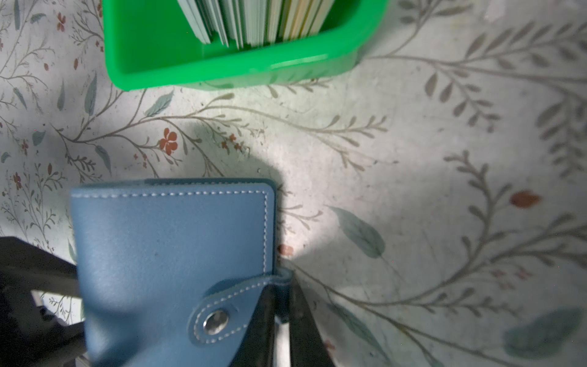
Which sideways direction, as seen in the image, moves the gripper toward the green tray near (222,72)?

left

Can you tell me whether the gripper should move up or down in the image to get away from the green tray near (222,72)?

down

Would a 1cm advance of the gripper push its fingertips past the spot where they're even with the credit cards near (254,19)? Return a boolean.

false

What should the robot do to move the green tray near (222,72) to where the credit cards near (254,19) is? Give the distances along the camera's left/right, up/down and forward/back. (in cm)

right: 0.7cm, then up: 2.4cm, then forward: 1.3cm

